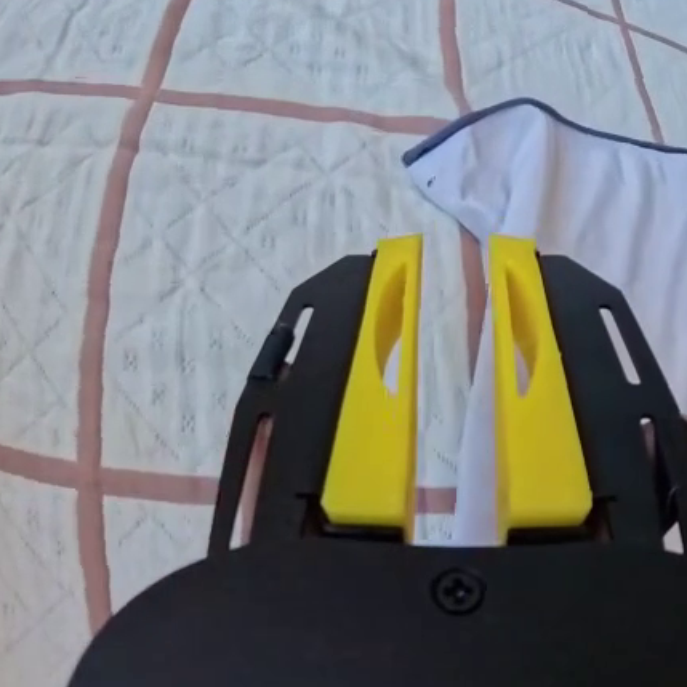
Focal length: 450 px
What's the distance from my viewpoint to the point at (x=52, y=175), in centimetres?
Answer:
19.9 cm.
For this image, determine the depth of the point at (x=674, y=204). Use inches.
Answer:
Roughly 9.8 in from the viewpoint.
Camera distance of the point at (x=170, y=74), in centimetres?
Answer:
Somewhere near 21.6 cm.
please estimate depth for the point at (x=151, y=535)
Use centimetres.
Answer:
It's roughly 18.0 cm from the lens.
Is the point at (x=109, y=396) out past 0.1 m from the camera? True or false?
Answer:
true
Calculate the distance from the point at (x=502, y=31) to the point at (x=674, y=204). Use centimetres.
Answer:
That's roughly 18.2 cm.
